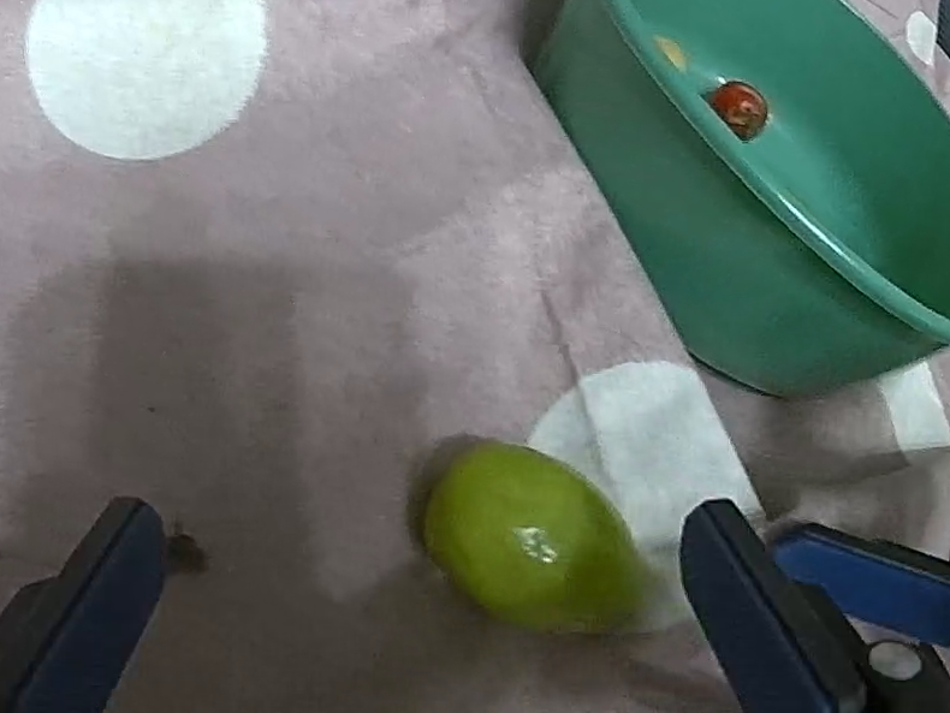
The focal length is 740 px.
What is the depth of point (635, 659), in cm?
14.2
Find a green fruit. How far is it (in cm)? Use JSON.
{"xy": [526, 536], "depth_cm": 13.7}
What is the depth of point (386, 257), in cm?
18.2
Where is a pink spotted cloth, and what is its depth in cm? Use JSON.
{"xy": [159, 162], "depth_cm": 18.0}
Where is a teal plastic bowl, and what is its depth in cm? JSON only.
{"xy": [813, 255], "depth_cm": 16.4}
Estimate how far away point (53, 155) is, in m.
0.167
